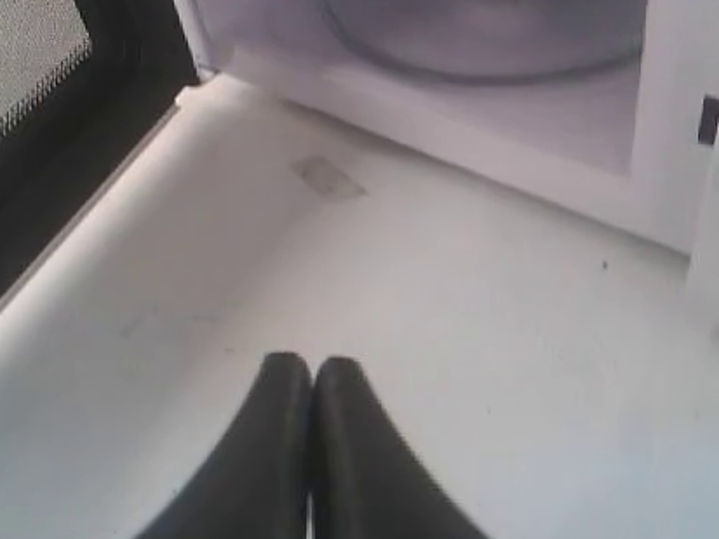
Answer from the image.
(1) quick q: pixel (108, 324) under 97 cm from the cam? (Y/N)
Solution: Y
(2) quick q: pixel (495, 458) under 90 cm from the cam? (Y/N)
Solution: Y
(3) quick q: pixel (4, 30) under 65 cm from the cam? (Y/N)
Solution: Y
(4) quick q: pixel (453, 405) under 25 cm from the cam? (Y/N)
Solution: N
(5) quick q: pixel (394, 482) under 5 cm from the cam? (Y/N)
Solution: N
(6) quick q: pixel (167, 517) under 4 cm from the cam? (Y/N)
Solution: N
